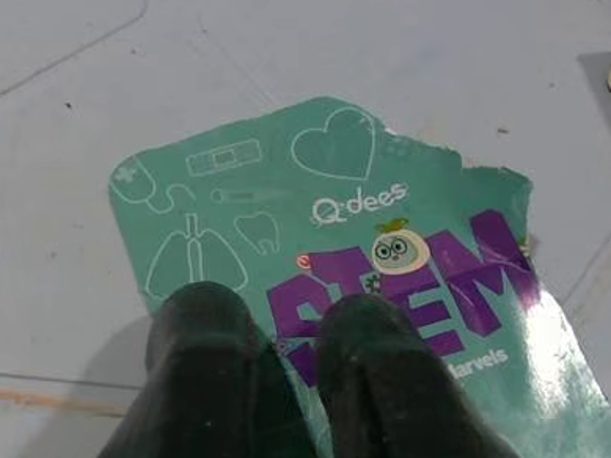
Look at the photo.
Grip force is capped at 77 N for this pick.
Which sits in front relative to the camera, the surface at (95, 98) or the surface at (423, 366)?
the surface at (423, 366)
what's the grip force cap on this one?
The grip force cap is 77 N.
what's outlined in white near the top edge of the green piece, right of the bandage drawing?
a heart
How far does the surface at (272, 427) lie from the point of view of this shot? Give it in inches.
about 4.1 inches
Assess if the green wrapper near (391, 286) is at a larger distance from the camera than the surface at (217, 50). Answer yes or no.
no
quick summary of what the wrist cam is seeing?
Two dark gripper fingers are over a torn, printed green sheet lying on a pale, scuffed surface.
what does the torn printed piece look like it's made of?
It looks like glossy paper or thin card.
